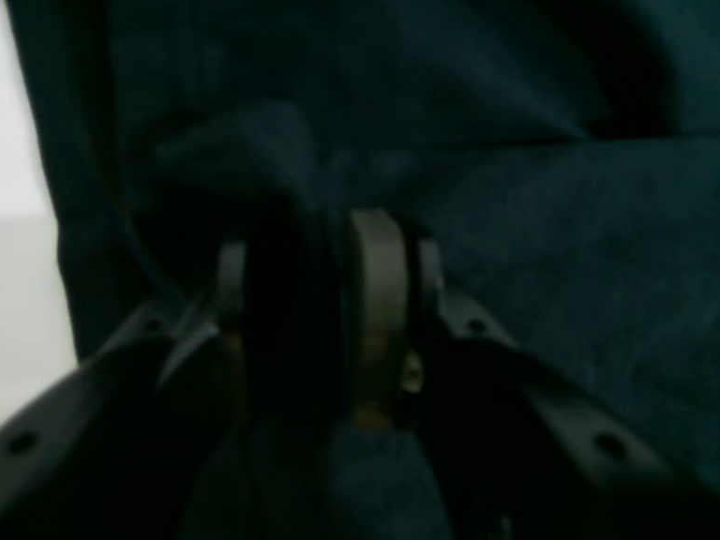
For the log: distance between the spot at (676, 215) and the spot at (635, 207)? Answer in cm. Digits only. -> 1.3
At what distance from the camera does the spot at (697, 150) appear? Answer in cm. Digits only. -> 14.2
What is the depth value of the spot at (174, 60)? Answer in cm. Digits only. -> 11.2
